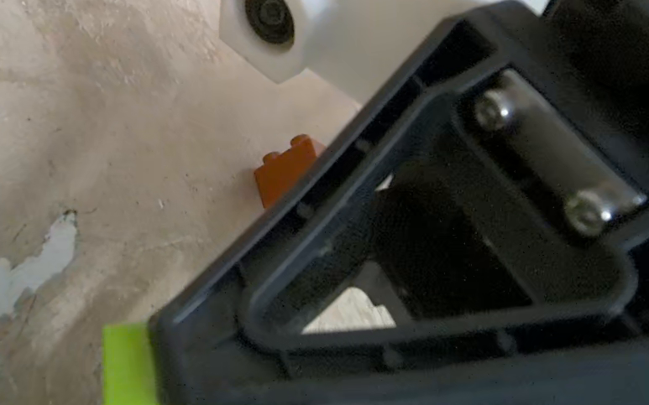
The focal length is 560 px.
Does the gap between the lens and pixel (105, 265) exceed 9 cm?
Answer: Yes.
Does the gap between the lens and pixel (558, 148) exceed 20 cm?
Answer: No.
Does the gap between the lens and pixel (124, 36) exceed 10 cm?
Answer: Yes.
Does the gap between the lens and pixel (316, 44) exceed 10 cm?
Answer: Yes.
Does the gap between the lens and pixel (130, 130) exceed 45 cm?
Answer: No.
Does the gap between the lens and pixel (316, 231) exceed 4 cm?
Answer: Yes.
